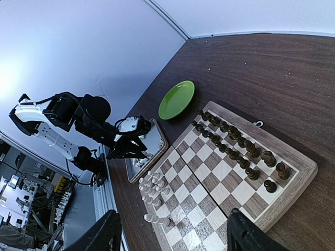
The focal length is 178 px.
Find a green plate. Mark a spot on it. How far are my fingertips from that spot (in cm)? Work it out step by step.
Where the fingertips would meet: pixel (173, 219), depth ≈ 9.2 cm
Green plate: pixel (177, 99), depth ≈ 57.3 cm
Ahead = object depth − fingertip depth = 57.3 − 9.2 = 48.1 cm
Right of the fingertips ≈ 2.1 cm
Down from the fingertips ≈ -13.2 cm
Distance = √(ahead² + right² + down²) = √(48.1² + 2.1² + (-13.2)²) = 49.9 cm
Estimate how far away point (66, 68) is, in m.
0.717
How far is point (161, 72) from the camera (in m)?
0.836
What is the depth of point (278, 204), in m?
0.192
